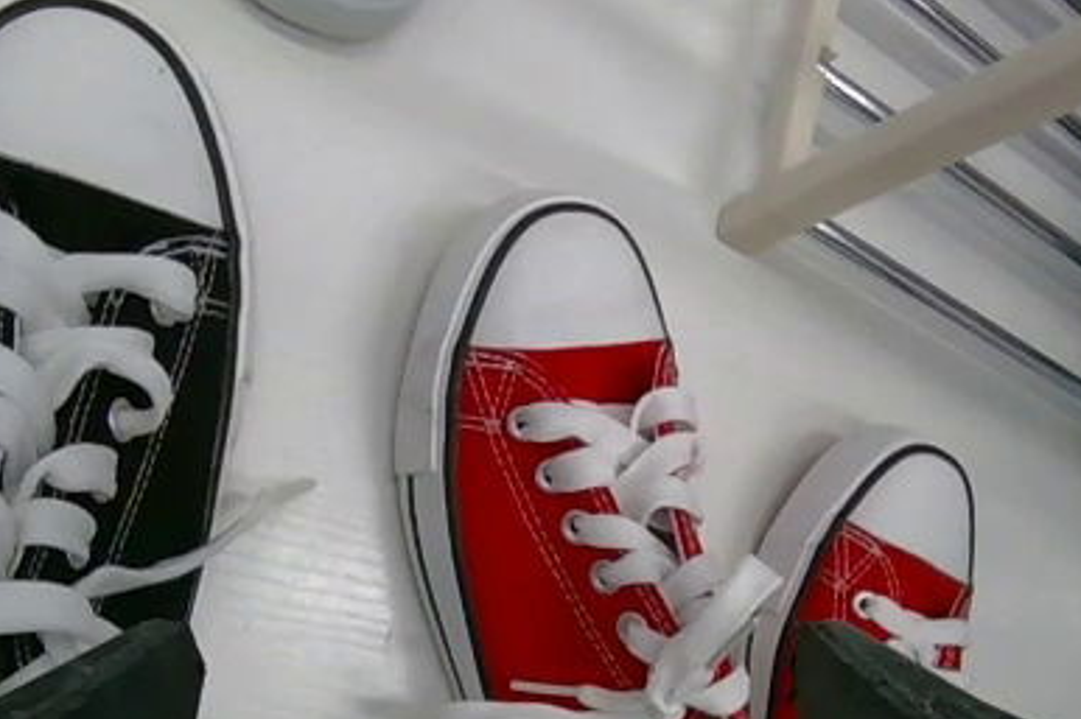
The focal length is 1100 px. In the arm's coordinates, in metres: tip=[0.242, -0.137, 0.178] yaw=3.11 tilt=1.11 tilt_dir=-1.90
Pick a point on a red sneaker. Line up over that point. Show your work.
Red sneaker: at (589, 628)
Where the gripper would land: (198, 661)
Offset right in the image ≈ 0.095 m
Offset up in the image ≈ 0.008 m
Image right, in the arm's axes = (cos(yaw), sin(yaw)) = (cos(3.11), sin(3.11)) = (-1.000, 0.032)
Image up, in the arm's axes = (-sin(yaw), cos(yaw)) = (-0.032, -1.000)
Move = offset right × image right + offset up × image up = 0.095 × (-1.000, 0.032) + 0.008 × (-0.032, -1.000) = (-0.095, -0.005) m
Goal = tip + move = (0.242, -0.137) + (-0.095, -0.005) = (0.147, -0.142) m
Distance to move = √((-0.095)² + (-0.005)²) = 0.095 m
Lined up already (within 0.02 m)? 0.095 ≥ 0.02, so no
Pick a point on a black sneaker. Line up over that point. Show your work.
Black sneaker: at (54, 269)
Where the gripper would land: (198, 661)
Offset right in the image ≈ -0.047 m
Offset up in the image ≈ 0.082 m
Image right, in the arm's axes = (cos(yaw), sin(yaw)) = (cos(3.11), sin(3.11)) = (-1.000, 0.032)
Image up, in the arm's axes = (-sin(yaw), cos(yaw)) = (-0.032, -1.000)
Move = offset right × image right + offset up × image up = -0.047 × (-1.000, 0.032) + 0.082 × (-0.032, -1.000) = (0.044, -0.084) m
Goal = tip + move = (0.242, -0.137) + (0.044, -0.084) = (0.286, -0.221) m
Distance to move = √(0.044² + (-0.084)²) = 0.095 m
Lined up already (within 0.02 m)? 0.095 ≥ 0.02, so no
